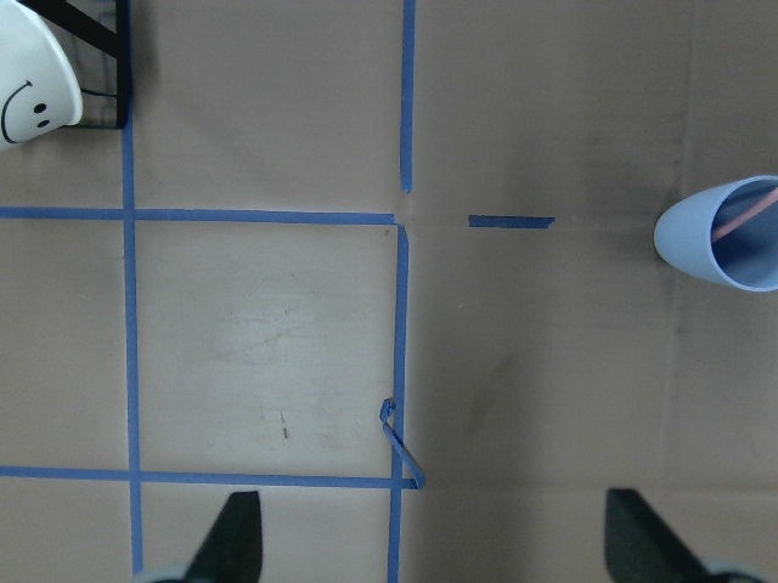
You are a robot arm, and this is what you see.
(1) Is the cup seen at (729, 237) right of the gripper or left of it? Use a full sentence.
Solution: Relative to my fingers, the cup seen at (729, 237) is on my right.
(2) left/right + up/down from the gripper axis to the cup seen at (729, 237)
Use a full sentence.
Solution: The sideways and vertical offset from the gripper's axis to the cup seen at (729, 237) is 269 millimeters right and 71 millimeters up.
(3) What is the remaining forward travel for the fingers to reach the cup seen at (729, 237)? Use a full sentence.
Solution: The axial distance from the jaws to the cup seen at (729, 237) is 315 millimeters.
